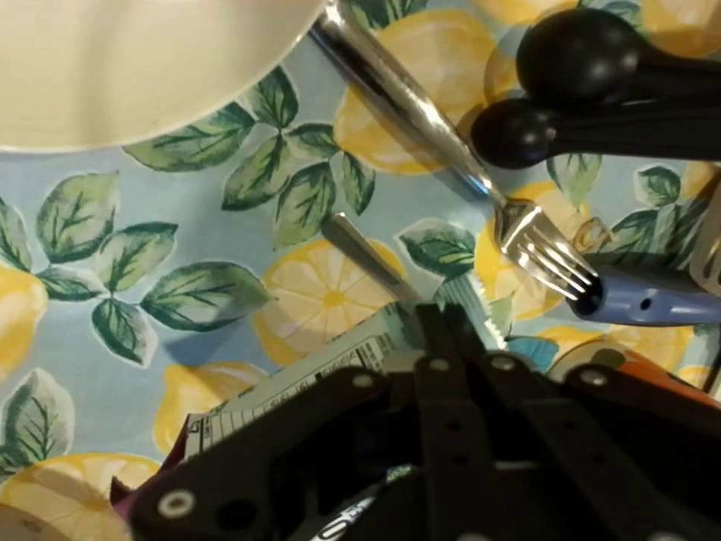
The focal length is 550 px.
The depth of the fork located at 415,113 is 0.242 m.
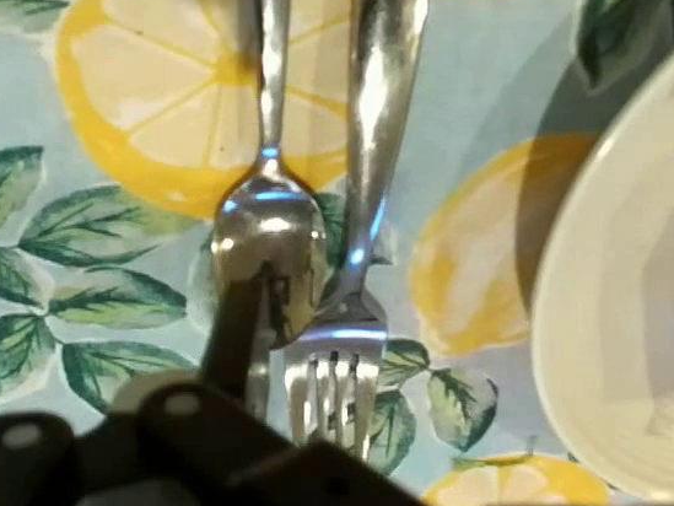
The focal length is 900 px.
The depth of the spoon located at 268,221 is 0.227 m.
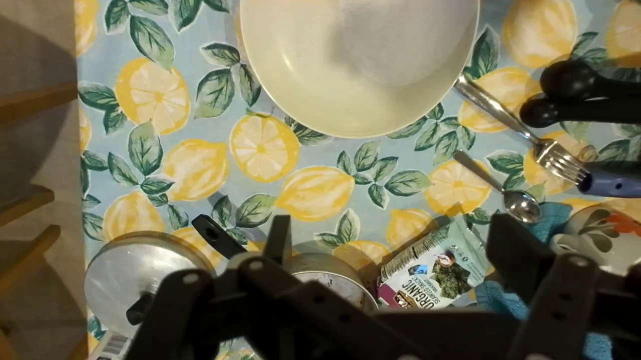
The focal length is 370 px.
The depth of the spot at pixel 552,114 is 0.373 m.
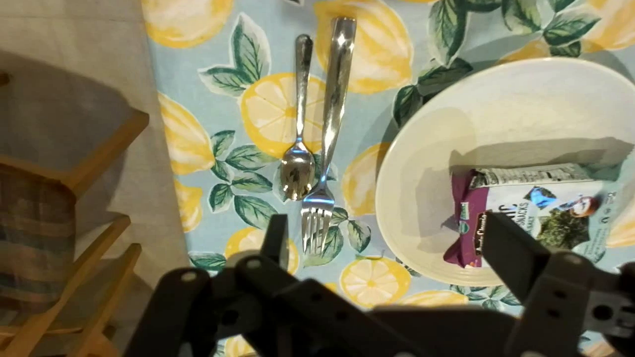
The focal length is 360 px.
The depth of the smaller spoon located at 297,170 is 0.307 m.
